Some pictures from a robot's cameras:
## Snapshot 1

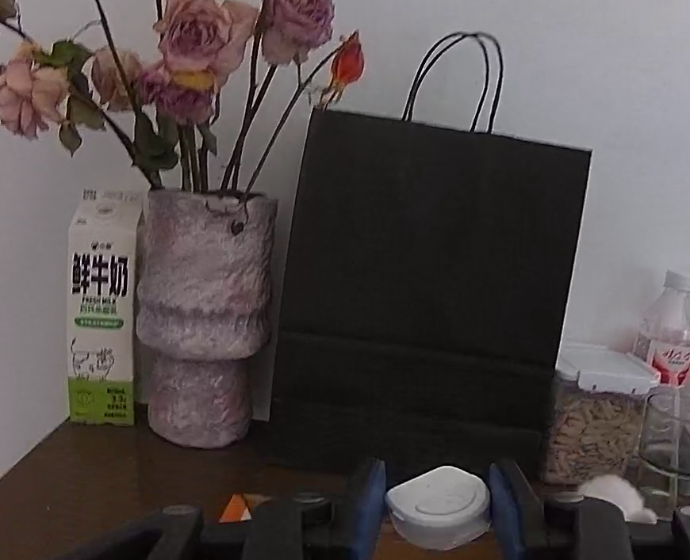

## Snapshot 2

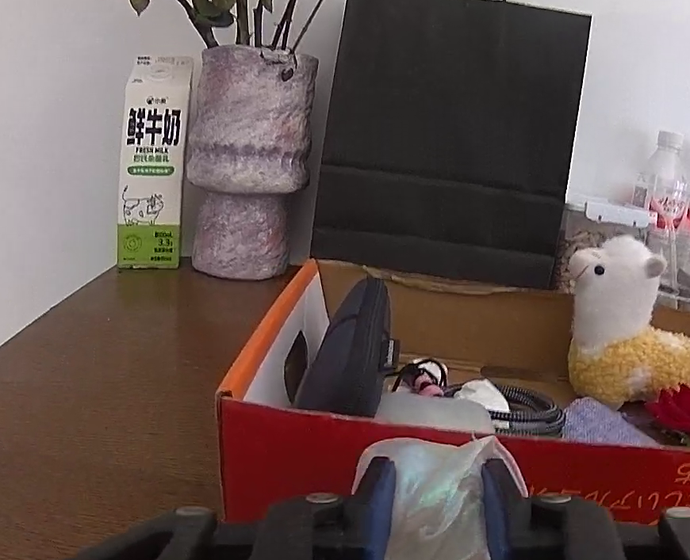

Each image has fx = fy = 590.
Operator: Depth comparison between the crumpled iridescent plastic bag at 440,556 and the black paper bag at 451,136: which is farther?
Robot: the black paper bag
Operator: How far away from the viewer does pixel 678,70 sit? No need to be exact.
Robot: 25 in
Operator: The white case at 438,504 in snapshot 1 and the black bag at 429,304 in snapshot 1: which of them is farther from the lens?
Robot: the black bag
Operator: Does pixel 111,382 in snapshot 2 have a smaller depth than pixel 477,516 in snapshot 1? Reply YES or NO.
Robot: NO
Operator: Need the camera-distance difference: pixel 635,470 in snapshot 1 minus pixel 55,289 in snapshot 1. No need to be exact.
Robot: -5 in
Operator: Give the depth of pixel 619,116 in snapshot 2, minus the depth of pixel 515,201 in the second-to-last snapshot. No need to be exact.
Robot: 7 in
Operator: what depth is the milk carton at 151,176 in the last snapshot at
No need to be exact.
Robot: 24 in
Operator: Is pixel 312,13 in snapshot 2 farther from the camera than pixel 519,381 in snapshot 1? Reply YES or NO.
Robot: YES
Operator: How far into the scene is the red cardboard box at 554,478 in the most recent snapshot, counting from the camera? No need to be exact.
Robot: 8 in
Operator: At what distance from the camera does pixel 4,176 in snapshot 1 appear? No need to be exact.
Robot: 25 in
